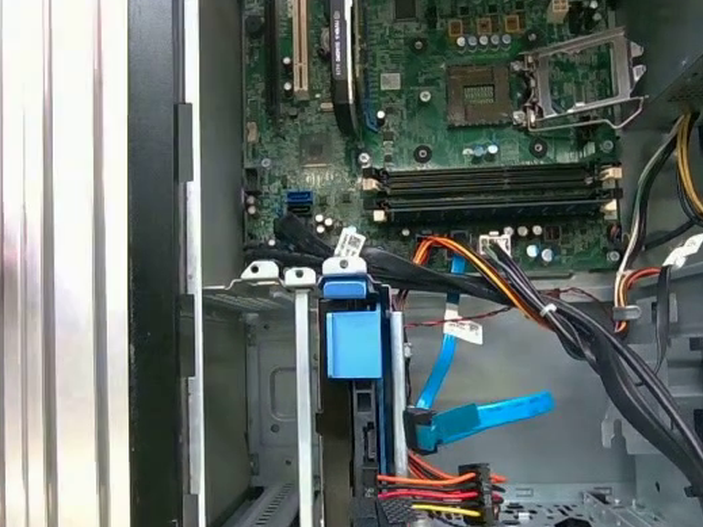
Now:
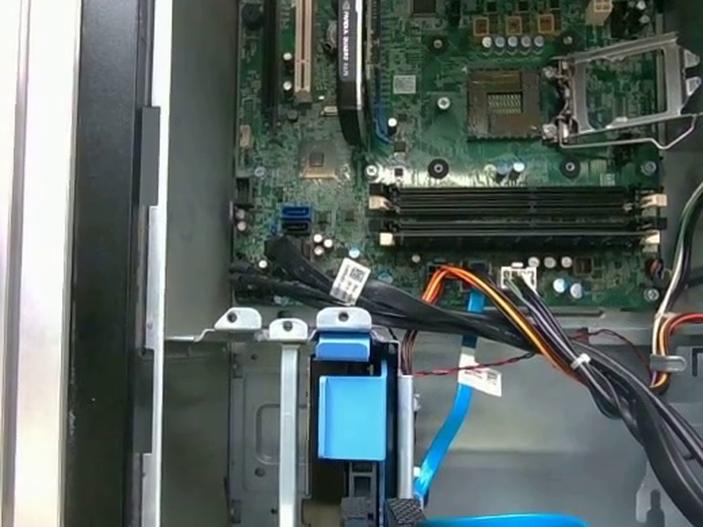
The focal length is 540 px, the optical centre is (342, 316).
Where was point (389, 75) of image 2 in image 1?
[376, 73]
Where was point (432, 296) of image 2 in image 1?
[420, 260]
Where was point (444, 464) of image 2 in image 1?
[439, 415]
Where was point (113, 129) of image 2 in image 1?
[156, 121]
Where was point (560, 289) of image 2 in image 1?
[532, 254]
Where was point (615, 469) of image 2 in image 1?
[590, 413]
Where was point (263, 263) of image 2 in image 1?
[272, 242]
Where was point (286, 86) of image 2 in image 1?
[286, 86]
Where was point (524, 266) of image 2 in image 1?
[500, 234]
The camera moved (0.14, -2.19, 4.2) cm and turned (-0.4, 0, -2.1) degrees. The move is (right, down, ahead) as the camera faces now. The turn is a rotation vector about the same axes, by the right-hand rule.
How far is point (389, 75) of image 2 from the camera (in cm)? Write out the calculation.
Same point in image 1: (376, 73)
Lens distortion: small
With the camera's turn undone = (376, 73) rotated by (0.4, 0, 2.1) degrees = (385, 70)
Disparity in y = 70 - 75 = -5 px, too small to triangulate
Depth by eye ≈ 31.8 cm
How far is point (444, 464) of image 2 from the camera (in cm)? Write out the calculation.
Same point in image 1: (439, 415)
Lens distortion: small
With the camera's turn undone = (439, 415) rotated by (0.4, 0, 2.1) degrees = (435, 415)
Disparity in y = 415 - 464 = -49 px
Pixels from centre = 415 - 316 = 99 px
Depth = (focal length · move down - pixels from centre · move ahead) / disparity = (540 · (-2.19) - 99 · 4.2) / (-49) = (-1182.6 - 415.8) / (-49) = -1598.4 / (-49) = 32.6 cm
